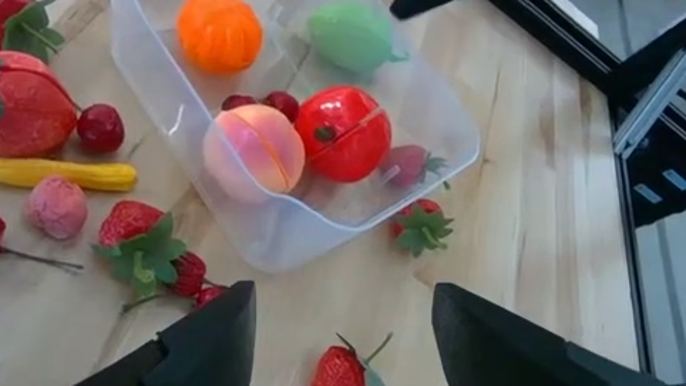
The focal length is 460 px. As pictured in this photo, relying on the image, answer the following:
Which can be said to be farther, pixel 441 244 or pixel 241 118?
pixel 441 244

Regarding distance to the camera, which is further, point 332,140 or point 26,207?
point 332,140

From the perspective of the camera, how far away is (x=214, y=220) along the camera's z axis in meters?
0.251

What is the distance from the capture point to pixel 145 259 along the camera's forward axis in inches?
7.87

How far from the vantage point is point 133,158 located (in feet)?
0.793

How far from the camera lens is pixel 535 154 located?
47.2 cm

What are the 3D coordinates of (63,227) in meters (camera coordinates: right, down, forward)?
(-0.125, 0.015, 0.195)

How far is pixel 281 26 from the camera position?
1.185 ft

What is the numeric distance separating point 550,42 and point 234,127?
518mm

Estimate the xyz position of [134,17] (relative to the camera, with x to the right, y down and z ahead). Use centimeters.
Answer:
(-10.3, -8.6, 22.3)

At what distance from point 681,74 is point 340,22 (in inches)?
18.04

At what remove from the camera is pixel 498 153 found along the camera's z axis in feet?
1.439

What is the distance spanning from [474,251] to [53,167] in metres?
0.283

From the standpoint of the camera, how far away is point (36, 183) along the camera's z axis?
7.99 inches

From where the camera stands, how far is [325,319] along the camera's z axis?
25.8 cm

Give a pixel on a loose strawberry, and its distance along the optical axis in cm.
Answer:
(340, 378), 21.7 cm

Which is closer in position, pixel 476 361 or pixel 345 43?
pixel 476 361

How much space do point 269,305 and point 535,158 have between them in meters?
0.331
